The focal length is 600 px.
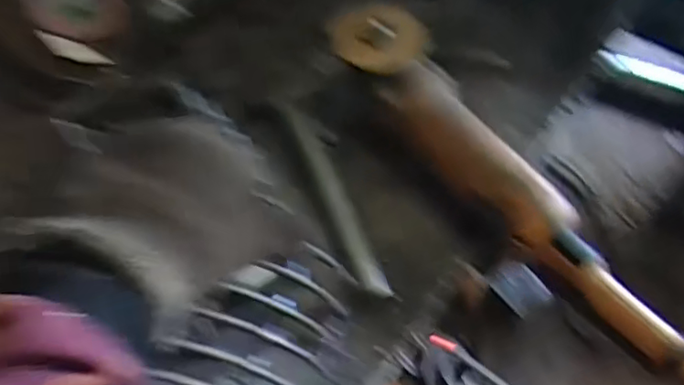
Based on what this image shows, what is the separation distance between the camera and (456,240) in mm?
477

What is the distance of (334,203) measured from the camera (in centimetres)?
49.8

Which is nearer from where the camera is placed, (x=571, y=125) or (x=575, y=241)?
(x=575, y=241)

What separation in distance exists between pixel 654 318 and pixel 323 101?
326mm

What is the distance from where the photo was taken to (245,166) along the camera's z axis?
44.7cm

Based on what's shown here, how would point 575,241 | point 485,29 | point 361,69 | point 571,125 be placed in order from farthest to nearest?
1. point 571,125
2. point 485,29
3. point 361,69
4. point 575,241

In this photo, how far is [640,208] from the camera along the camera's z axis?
57.41 inches

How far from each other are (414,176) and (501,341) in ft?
3.059

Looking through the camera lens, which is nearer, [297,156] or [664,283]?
[297,156]

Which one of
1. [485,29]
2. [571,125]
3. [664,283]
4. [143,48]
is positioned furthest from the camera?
[571,125]

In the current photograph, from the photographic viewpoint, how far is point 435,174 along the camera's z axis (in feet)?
1.597

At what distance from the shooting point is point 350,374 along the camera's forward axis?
423 mm

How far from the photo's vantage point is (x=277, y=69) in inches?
24.39

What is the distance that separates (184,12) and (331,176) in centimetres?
28.5

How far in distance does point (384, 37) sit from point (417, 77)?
0.152 feet

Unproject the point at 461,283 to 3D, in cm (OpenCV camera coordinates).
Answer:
(26.8, 20.5, 135.5)

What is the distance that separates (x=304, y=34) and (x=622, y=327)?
43.4 cm

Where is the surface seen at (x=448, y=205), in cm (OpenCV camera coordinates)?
(8.5, 1.0, 48.2)

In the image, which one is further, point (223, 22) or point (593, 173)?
point (593, 173)

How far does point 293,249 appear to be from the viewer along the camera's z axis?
14.60 inches

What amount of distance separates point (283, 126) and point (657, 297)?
1.239 meters

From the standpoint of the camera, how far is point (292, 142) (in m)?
0.540

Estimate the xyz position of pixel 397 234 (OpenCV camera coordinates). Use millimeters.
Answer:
(45, 34, 495)
